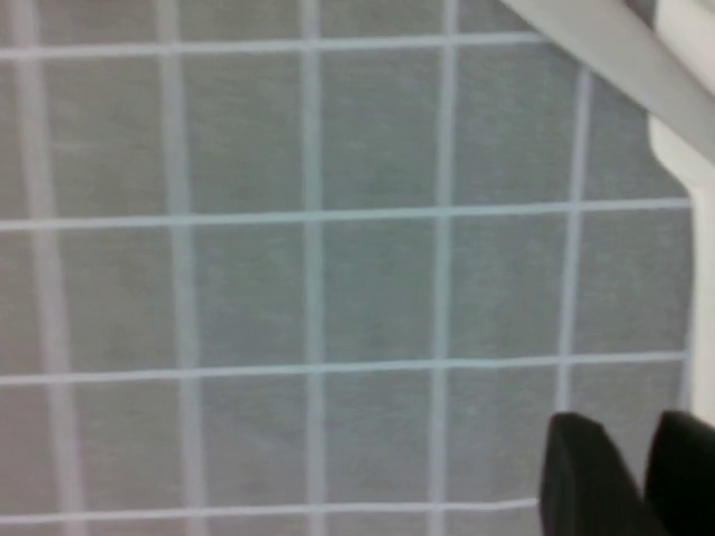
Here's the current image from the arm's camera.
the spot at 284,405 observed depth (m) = 0.229
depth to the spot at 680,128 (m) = 0.210
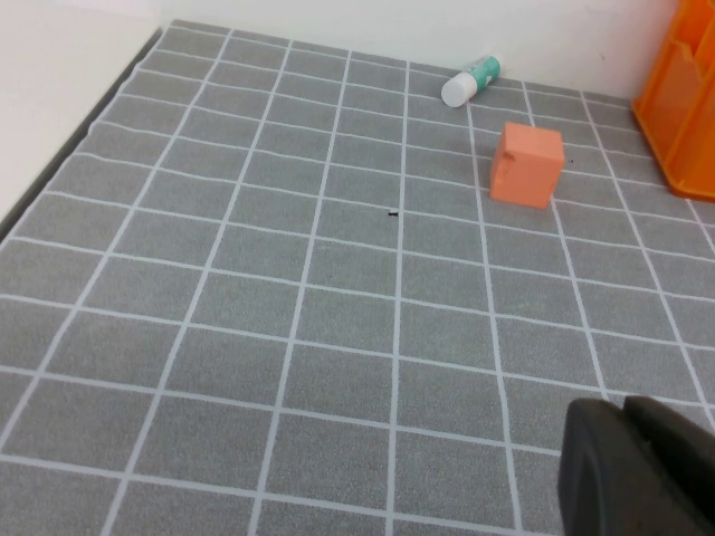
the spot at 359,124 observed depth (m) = 0.466
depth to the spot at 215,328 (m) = 0.309
